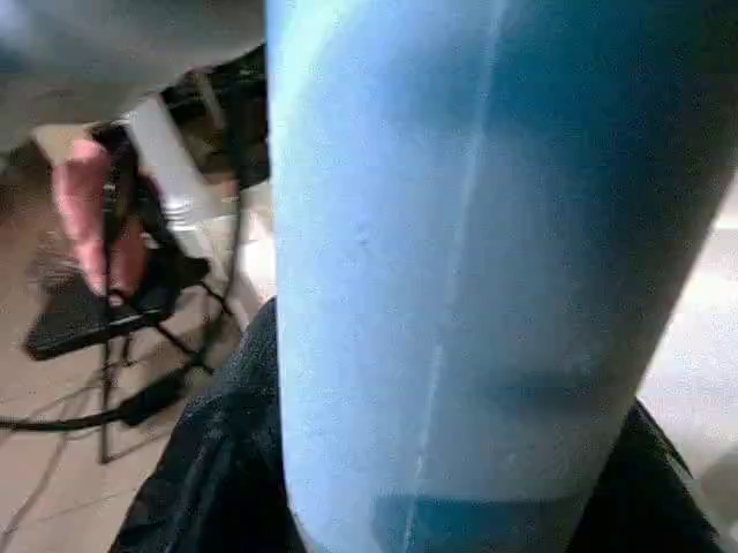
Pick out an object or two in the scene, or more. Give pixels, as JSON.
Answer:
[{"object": "leg", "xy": [462, 265]}]

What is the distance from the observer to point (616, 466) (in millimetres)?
67

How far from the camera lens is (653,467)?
64 millimetres

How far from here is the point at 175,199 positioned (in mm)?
469

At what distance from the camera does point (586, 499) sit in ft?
0.226

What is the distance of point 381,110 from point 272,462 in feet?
0.173

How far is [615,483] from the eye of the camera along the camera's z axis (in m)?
0.066

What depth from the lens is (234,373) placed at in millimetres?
74

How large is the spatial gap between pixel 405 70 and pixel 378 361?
0.033 metres

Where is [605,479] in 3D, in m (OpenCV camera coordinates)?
(0.036, 0.030, 0.067)

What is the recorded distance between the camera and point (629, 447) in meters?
0.067

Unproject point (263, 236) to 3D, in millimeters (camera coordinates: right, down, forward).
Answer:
(-114, -46, 493)

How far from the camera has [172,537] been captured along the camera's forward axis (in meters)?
0.054
